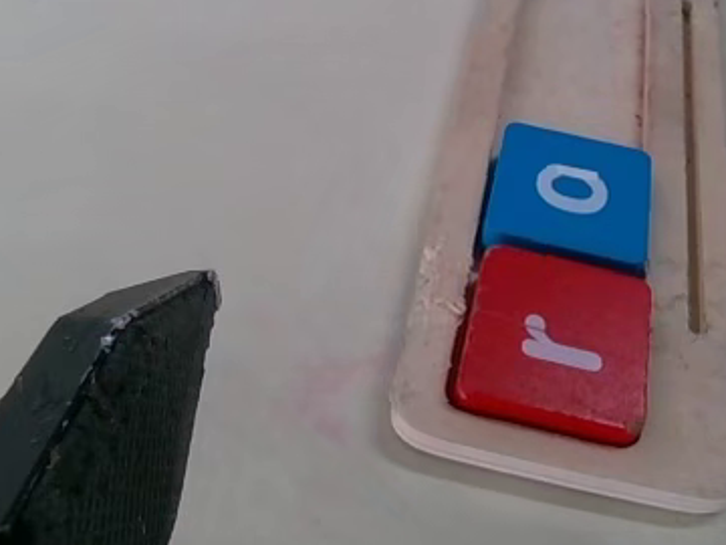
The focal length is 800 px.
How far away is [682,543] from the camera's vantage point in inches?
4.95

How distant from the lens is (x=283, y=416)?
137mm

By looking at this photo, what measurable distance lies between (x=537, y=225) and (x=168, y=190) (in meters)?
0.075

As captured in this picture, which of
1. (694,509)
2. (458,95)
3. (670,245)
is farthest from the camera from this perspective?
(458,95)

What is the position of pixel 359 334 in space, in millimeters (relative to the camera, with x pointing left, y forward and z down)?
(0, 147, 11)

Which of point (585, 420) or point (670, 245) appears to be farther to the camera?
point (670, 245)

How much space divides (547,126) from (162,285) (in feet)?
0.345

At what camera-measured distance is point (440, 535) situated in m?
0.126

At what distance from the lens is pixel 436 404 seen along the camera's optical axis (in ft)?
0.434

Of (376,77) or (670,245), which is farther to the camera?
(376,77)

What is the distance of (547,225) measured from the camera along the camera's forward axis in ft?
0.488

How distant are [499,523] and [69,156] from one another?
4.43 inches

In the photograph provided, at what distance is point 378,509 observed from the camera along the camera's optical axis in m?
0.128

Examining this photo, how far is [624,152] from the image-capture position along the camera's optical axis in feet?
0.526

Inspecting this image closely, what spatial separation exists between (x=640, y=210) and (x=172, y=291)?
97 millimetres

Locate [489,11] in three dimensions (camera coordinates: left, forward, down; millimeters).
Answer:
(-31, 195, -65)

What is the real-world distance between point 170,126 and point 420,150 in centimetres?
5.5

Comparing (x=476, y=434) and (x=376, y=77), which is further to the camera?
(x=376, y=77)

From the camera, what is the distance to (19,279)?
0.151m

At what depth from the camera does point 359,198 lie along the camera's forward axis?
0.545 ft

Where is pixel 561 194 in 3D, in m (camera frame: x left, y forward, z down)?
(-0.039, 0.153, -0.015)

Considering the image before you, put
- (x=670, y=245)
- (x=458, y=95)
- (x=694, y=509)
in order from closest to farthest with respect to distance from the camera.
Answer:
1. (x=694, y=509)
2. (x=670, y=245)
3. (x=458, y=95)

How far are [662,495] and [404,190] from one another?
3.08 inches
